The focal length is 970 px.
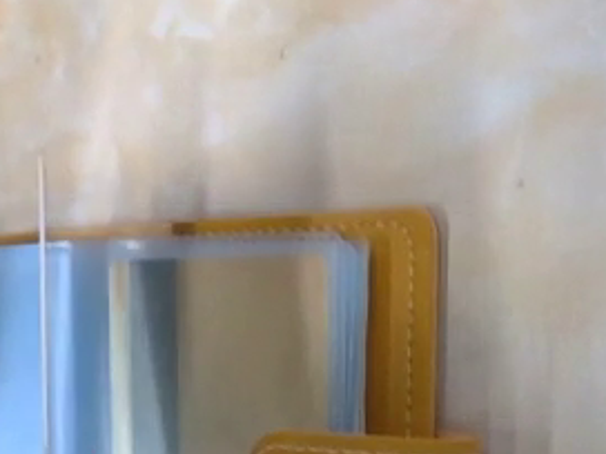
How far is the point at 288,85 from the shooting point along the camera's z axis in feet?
0.677

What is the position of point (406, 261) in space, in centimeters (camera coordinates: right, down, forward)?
(1.8, 0.7, 18.6)

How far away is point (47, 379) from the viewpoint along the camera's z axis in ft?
0.736

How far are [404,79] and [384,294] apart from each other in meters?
0.040

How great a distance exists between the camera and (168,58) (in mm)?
224

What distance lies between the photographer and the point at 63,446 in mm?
220

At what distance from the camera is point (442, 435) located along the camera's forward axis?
0.601 feet

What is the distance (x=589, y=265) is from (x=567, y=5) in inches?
1.70

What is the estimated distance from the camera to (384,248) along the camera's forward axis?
0.618ft

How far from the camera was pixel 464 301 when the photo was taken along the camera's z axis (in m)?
0.183

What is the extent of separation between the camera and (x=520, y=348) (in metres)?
0.177

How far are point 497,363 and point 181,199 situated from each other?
0.079m

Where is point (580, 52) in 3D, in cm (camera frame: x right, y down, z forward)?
(4.3, -2.8, 17.7)

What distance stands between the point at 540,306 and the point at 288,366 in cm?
4.6

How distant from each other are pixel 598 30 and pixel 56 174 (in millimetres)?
127

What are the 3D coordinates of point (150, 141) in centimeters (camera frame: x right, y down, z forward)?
(-3.6, -2.0, 22.5)

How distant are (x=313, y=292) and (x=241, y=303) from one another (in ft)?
0.052

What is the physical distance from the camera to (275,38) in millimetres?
209
